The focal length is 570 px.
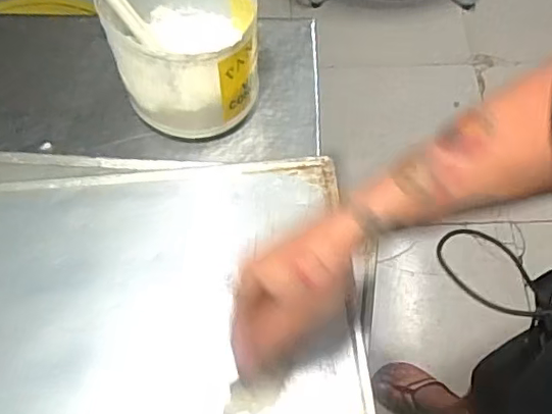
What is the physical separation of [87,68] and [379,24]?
1.316 m

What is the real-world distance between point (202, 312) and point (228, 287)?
0.127ft

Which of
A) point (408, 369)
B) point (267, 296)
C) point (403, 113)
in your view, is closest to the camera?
point (267, 296)

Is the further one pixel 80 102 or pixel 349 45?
pixel 349 45

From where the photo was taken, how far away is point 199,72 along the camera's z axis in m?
0.632

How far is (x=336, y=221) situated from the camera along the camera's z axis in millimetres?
424

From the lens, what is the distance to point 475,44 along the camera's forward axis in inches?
73.73

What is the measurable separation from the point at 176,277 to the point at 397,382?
876 millimetres

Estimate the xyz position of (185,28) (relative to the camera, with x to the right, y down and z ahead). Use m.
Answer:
(-0.111, -0.221, 0.738)

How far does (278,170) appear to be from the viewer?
64.7cm

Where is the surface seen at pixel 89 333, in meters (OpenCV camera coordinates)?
(-0.188, 0.130, 0.576)

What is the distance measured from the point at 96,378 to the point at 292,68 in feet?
1.543

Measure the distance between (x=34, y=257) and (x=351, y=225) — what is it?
14.50 inches

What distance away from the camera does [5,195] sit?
2.087 feet

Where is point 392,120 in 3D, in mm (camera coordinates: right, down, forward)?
(351, -255, 1703)

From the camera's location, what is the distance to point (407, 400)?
1.279m

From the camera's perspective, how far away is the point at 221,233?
63.6cm

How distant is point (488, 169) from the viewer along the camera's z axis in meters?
0.396

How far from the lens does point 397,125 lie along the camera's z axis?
1.698 m

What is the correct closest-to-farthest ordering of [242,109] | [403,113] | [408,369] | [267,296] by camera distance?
[267,296] → [242,109] → [408,369] → [403,113]

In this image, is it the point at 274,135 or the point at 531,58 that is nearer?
the point at 274,135

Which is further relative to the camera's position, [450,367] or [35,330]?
[450,367]

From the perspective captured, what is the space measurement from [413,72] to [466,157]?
1491 millimetres
